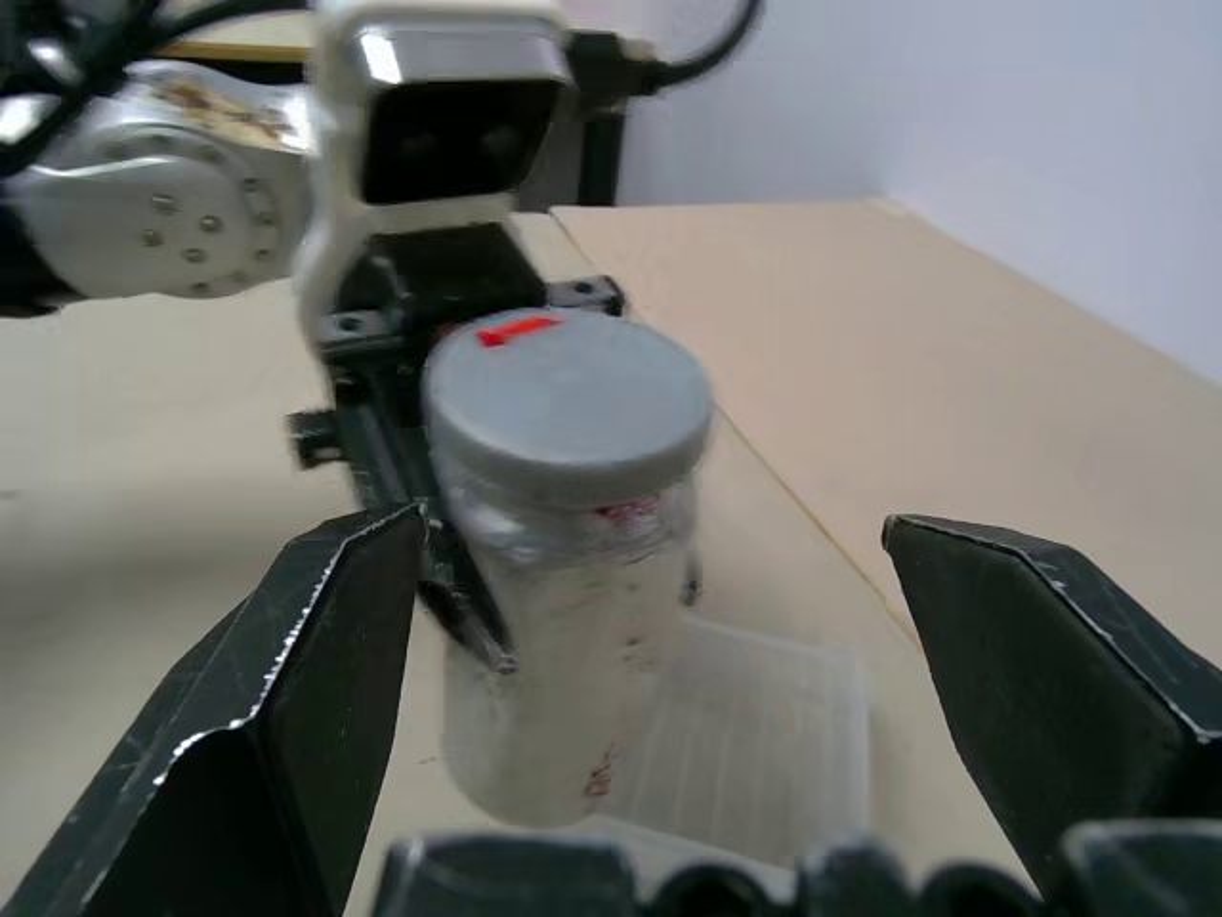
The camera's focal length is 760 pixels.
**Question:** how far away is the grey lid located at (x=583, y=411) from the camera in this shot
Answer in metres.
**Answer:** 0.12 m

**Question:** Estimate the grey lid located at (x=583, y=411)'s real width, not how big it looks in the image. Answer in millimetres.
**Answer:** 46 mm

